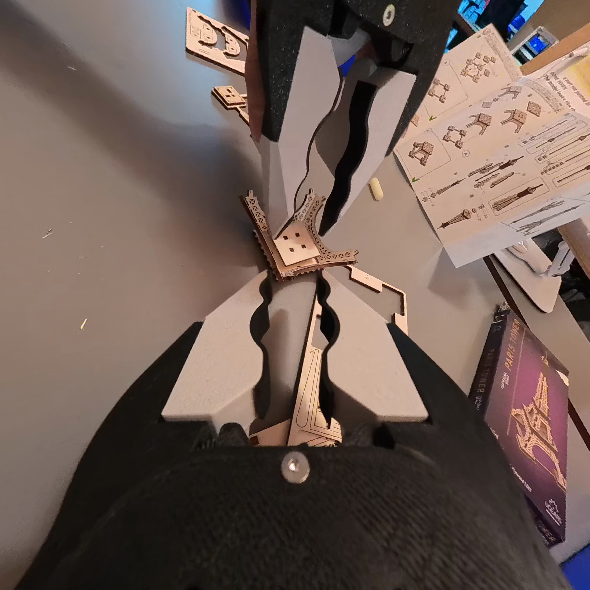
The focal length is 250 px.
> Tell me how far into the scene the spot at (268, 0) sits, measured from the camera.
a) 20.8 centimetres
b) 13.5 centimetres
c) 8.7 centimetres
c
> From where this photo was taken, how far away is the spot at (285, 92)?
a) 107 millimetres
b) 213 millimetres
a
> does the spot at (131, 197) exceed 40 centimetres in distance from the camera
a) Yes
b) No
b
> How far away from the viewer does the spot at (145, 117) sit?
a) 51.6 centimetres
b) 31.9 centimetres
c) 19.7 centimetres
c
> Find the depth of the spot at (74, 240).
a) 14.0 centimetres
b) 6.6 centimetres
a
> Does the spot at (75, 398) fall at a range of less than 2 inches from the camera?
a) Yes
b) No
b
